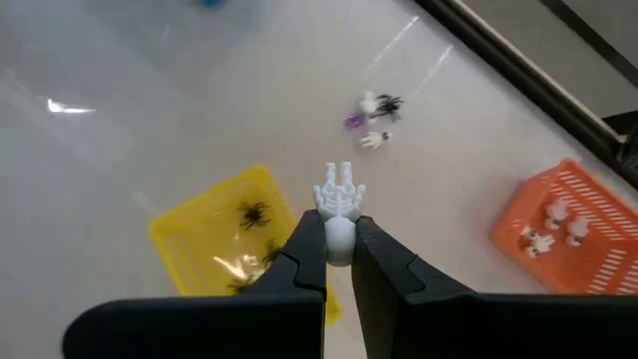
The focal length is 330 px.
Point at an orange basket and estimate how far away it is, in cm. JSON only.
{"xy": [558, 234], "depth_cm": 36.4}
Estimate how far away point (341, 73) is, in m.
0.357
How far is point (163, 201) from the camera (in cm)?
32.4
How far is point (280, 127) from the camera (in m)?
0.344
